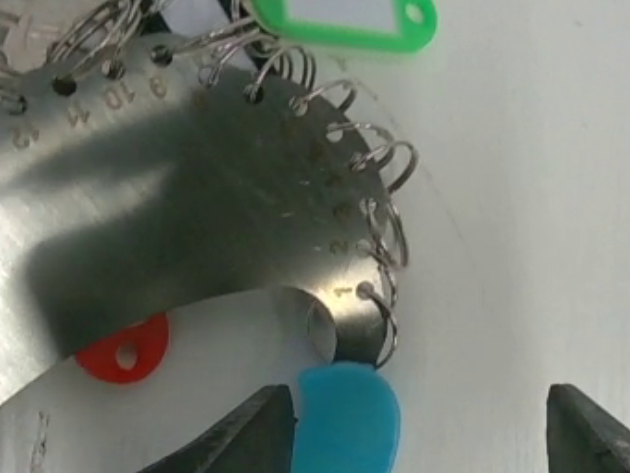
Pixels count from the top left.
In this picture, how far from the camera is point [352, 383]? Around 164 millimetres
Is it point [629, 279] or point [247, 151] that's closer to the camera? Point [247, 151]
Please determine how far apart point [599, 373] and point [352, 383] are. Around 78 millimetres
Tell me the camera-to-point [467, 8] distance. Around 199 millimetres
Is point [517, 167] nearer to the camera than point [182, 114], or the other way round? Point [182, 114]
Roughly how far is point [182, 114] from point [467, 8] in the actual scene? Around 89 millimetres
